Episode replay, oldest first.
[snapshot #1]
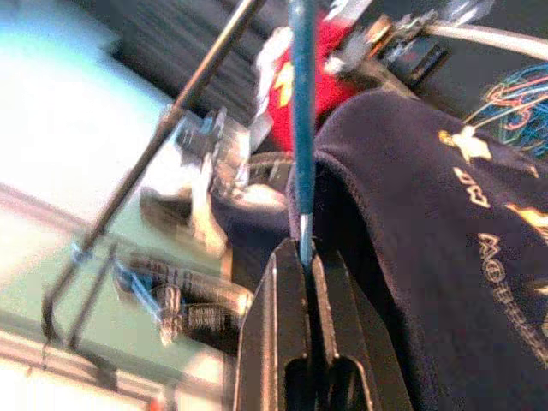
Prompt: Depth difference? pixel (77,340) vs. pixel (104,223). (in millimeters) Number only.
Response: 134

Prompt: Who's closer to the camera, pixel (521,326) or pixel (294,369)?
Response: pixel (294,369)

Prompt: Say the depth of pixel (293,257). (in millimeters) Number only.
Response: 88

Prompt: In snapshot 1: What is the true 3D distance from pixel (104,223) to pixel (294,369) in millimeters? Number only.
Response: 561

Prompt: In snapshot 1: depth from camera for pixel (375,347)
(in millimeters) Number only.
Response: 68

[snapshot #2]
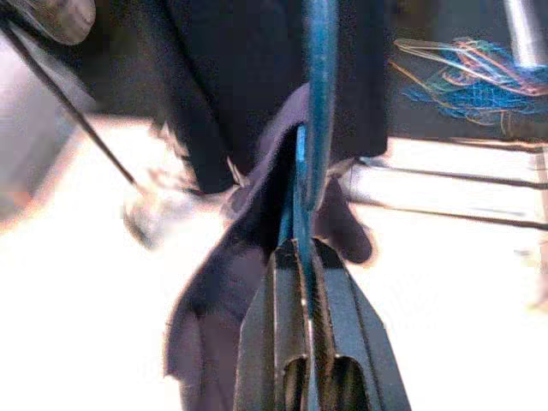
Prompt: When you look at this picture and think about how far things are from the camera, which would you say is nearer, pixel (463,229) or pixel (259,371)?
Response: pixel (259,371)

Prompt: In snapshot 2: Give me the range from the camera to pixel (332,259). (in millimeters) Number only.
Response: 88

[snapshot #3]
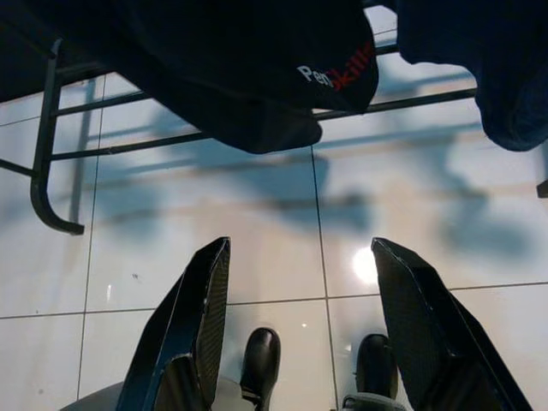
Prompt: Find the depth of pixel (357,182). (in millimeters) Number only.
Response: 721

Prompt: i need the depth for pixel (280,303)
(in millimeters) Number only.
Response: 705

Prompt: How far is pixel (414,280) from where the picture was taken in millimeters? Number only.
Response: 84

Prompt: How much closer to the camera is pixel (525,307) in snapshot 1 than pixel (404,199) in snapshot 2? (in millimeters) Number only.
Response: 831

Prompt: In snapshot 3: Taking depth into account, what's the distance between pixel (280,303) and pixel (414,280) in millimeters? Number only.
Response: 649

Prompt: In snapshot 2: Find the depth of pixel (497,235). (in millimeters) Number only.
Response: 885

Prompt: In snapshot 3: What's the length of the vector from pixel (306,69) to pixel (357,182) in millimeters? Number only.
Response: 466

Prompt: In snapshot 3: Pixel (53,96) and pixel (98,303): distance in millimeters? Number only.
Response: 498

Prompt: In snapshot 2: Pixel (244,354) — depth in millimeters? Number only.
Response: 77

